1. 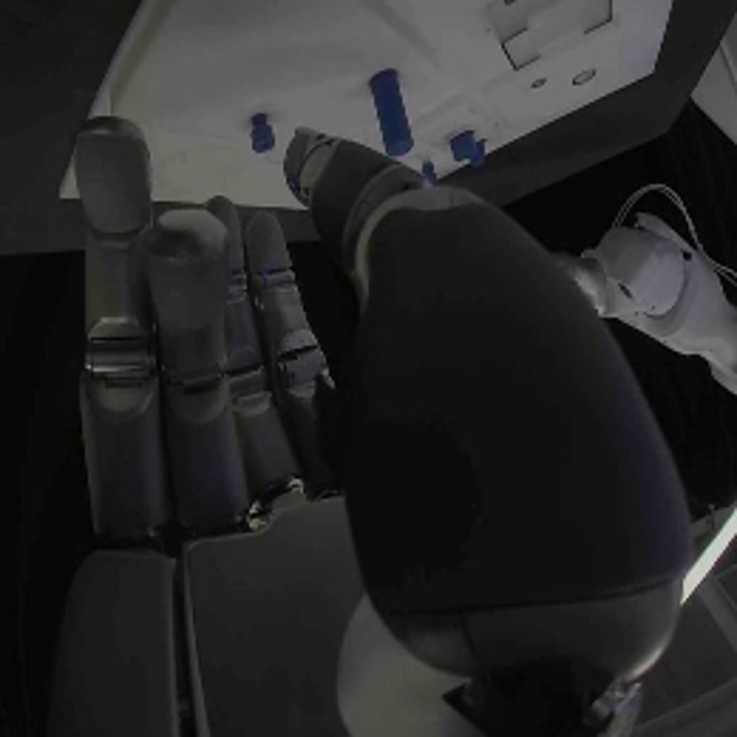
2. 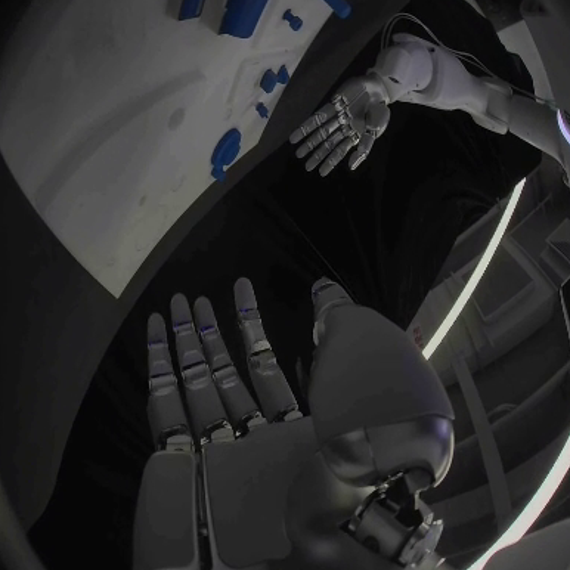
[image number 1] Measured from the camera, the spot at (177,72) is 5.2 inches away.
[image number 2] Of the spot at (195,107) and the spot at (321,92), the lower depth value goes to the spot at (195,107).
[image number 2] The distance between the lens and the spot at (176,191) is 7.4 inches.
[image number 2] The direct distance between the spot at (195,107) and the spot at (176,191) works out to 3.0 inches.
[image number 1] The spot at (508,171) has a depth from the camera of 18.9 inches.
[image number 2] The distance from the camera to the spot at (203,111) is 5.8 inches.
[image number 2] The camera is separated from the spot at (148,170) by 5.1 inches.
